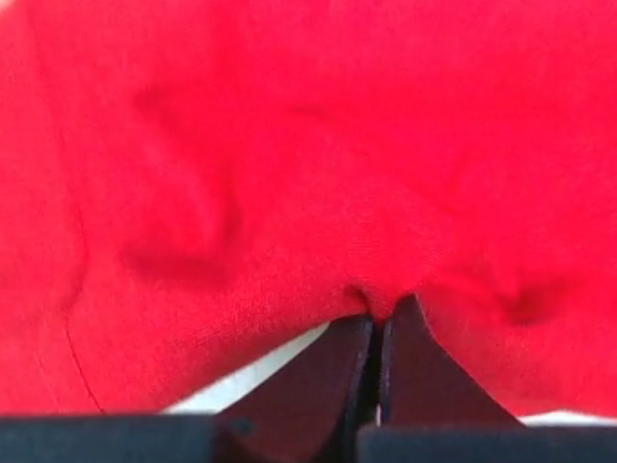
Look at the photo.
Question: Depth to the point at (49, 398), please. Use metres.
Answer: 0.170 metres

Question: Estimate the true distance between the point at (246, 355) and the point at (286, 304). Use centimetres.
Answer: 1.6 centimetres

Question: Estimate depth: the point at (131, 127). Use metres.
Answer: 0.158 metres

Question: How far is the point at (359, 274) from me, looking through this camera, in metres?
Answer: 0.149 metres

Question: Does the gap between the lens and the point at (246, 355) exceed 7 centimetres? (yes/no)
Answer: yes

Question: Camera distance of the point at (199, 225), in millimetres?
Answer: 158 millimetres

